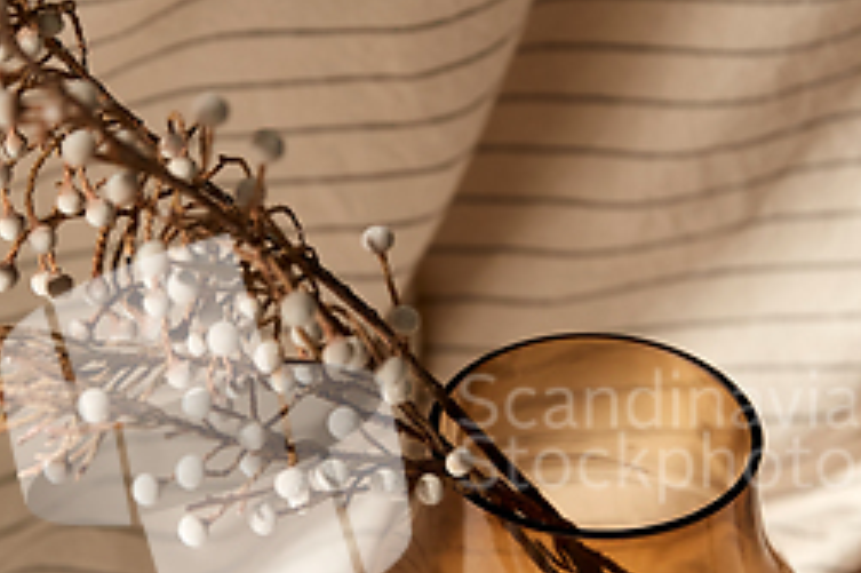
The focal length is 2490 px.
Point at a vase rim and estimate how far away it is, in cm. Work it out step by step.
Pixel: (622, 530)
Endpoints: (433, 410), (759, 461)
Span in pixels = sqrt((759 - 433)**2 + (461 - 410)**2) = 330 px
Actual span ~ 8.6 cm
Depth = focal length * actual span / span in pixels = 2490 * 8.6 / 330 = 64.9 cm
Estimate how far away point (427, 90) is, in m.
0.853
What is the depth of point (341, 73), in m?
0.848
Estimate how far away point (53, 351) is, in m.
0.598
